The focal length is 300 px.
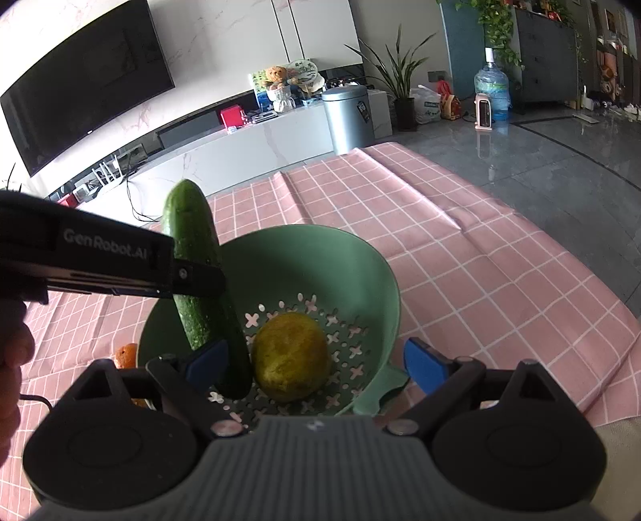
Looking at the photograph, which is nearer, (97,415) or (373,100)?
(97,415)

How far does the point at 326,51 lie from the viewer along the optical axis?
1.57 m

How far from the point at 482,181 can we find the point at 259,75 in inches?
55.55

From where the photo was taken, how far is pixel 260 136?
1579mm

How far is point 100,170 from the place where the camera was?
1540 millimetres

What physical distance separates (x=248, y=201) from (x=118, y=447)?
1.683ft

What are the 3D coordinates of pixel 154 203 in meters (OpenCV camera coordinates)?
(-0.974, -0.403, 1.595)

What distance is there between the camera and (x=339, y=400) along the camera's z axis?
0.22 metres

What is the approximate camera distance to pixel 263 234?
27.5cm

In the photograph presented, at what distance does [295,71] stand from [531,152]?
150.7 centimetres

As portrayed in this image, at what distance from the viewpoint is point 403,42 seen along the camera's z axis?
1624 mm

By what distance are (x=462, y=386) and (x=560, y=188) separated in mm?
1510

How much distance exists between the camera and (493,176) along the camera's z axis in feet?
3.92

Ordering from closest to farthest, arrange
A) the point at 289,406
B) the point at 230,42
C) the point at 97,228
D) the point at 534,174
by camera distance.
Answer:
the point at 97,228
the point at 289,406
the point at 534,174
the point at 230,42

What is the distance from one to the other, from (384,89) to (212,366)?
84.23 inches

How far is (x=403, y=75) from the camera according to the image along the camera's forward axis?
5.329ft

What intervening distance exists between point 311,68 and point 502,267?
1.82m

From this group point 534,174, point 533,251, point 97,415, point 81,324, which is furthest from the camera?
point 534,174

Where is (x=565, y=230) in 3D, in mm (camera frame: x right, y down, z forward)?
(933, -148, 830)

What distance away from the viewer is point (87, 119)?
125.2 cm

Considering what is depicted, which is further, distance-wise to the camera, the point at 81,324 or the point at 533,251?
the point at 81,324

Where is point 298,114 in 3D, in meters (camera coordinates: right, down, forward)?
(-0.102, -0.894, 1.565)

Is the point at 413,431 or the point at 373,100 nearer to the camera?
the point at 413,431
